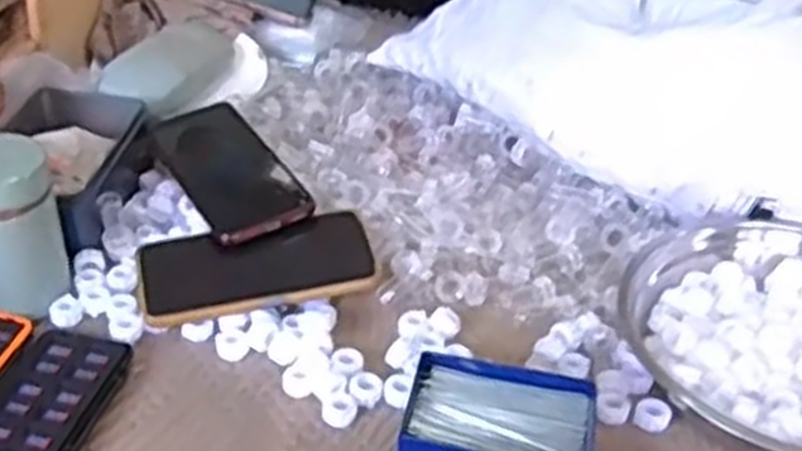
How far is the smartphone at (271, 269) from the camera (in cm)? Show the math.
Edge pixels: (138, 290), (371, 246)
Physical size across the line of sight ≈ 16.5 cm
Size in the image = √((371 − 138)² + (290 − 246)²) = 237 px
Focal length ≈ 970 px
Depth = focal length × physical size / size in the image = 970 × 16.5 / 237 = 67.5 cm
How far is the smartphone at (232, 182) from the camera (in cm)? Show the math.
Edge pixels: (185, 113), (273, 233)
Physical size across the line of sight ≈ 11.5 cm
Size in the image = √((273 − 185)² + (233 − 113)²) = 149 px
Depth = focal length × physical size / size in the image = 970 × 11.5 / 149 = 74.9 cm
